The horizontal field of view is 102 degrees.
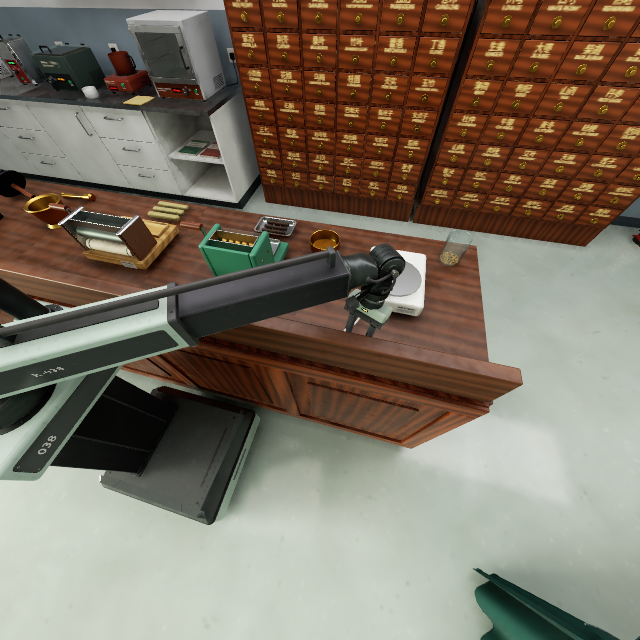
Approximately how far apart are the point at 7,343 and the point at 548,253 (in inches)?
122.70

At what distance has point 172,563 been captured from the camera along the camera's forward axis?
1.16 m

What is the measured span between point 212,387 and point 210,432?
226 mm

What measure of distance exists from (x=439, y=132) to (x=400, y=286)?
196.8 cm

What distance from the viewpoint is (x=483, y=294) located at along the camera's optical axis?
6.469 feet

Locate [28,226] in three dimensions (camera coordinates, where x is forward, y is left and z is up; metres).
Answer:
(1.164, 1.328, 0.426)

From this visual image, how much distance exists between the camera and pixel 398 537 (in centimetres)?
119.2

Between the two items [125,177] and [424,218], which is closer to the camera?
[424,218]

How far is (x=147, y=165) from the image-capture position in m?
2.42

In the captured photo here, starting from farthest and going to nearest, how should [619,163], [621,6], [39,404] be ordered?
[619,163] → [621,6] → [39,404]

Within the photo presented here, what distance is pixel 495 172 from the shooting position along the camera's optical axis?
193.6cm

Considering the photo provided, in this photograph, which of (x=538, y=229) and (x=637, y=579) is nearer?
(x=637, y=579)

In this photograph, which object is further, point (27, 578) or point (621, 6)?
point (621, 6)

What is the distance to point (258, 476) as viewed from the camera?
1.34 meters

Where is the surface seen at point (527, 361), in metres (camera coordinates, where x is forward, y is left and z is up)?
(1.661, -1.350, -0.270)

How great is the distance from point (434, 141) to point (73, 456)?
9.864 ft

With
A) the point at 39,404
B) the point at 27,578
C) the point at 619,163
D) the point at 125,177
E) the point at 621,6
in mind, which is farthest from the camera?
the point at 125,177

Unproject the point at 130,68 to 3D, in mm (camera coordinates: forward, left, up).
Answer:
(2077, 1541, 2045)

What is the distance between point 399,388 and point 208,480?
0.94 m

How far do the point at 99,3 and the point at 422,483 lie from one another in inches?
163.30

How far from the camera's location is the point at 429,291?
2.986 feet

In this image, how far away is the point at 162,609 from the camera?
107.9 centimetres

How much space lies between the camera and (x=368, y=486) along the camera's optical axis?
130.4 centimetres
